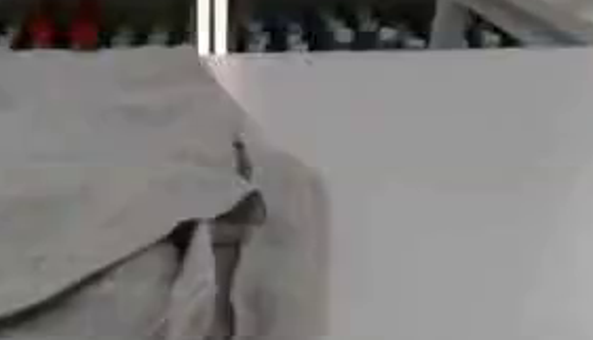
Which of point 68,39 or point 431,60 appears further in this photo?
point 68,39

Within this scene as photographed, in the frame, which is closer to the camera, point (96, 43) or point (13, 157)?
point (13, 157)

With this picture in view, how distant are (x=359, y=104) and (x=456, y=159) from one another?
9.3 cm

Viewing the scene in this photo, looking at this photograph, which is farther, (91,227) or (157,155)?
(157,155)

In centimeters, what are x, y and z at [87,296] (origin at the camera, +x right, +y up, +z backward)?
(-8.3, -5.0, -26.8)

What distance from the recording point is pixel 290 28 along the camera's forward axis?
1.449m

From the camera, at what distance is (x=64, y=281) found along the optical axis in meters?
0.270

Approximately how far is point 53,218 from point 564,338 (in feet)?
0.726

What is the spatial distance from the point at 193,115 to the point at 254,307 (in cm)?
20.1

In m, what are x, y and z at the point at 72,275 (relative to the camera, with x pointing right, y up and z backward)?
(-0.091, -0.042, -0.273)

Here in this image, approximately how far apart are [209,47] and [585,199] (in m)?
0.920

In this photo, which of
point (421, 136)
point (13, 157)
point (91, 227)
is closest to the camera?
point (91, 227)

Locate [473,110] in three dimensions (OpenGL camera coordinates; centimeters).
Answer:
(11.3, 3.6, -48.8)

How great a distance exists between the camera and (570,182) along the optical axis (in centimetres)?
40.0

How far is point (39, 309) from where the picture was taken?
10.18 inches

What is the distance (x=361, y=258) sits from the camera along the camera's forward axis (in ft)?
1.034

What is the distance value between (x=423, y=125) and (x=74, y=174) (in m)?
0.220

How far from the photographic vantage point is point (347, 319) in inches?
10.78

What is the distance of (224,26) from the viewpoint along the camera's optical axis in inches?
47.78

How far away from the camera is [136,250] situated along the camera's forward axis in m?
0.293

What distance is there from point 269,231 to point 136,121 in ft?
0.523

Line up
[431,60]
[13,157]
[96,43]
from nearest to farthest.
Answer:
[13,157] → [431,60] → [96,43]

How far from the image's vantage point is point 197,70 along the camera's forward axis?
51.6 cm
